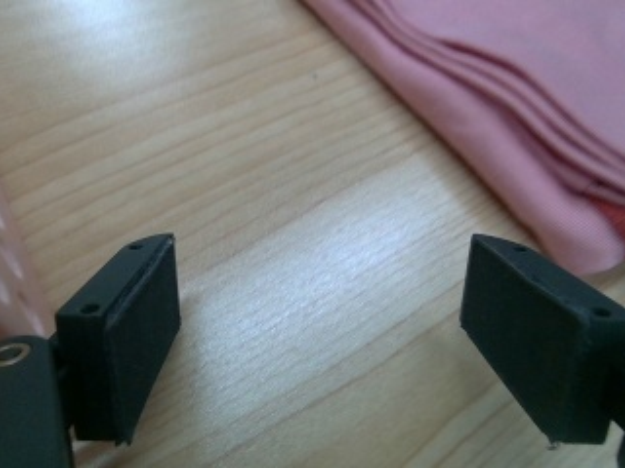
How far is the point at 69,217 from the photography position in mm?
120

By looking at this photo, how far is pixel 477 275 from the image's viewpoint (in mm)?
86

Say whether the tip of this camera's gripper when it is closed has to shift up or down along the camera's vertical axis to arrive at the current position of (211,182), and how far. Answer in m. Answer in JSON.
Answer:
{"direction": "up", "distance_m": 0.024}

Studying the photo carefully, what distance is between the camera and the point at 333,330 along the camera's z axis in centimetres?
11.0

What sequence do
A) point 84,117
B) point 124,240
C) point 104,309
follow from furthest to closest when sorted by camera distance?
1. point 84,117
2. point 124,240
3. point 104,309

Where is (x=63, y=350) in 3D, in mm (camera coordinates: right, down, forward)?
(-38, 18, 63)

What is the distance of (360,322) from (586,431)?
0.055m

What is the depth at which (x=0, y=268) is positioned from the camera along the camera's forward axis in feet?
0.268

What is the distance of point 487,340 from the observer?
3.44 inches

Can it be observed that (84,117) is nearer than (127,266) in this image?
No

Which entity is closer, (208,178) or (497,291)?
(497,291)

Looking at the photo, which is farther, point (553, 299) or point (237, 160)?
point (237, 160)

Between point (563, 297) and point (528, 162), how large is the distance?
0.072 m

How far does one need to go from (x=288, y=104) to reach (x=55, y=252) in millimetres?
90

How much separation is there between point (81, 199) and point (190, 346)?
0.059 metres

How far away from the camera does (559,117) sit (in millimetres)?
125

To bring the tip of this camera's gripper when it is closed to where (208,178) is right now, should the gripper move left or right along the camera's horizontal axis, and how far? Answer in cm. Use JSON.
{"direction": "left", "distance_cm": 3.5}

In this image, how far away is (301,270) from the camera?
118 mm

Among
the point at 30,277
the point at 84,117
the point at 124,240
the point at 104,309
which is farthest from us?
the point at 84,117

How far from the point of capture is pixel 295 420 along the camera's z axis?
98 mm

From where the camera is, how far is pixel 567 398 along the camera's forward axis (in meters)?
0.063

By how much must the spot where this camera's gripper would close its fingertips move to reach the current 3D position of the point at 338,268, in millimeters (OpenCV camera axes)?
(5, 2, 6)

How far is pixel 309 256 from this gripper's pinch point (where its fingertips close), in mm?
8

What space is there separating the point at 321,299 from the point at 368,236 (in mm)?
25

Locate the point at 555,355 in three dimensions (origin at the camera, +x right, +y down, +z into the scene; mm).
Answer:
(37, 18, 66)

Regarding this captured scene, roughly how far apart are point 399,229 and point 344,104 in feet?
0.180

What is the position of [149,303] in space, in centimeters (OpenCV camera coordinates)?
(-3.0, 1.3, 7.7)
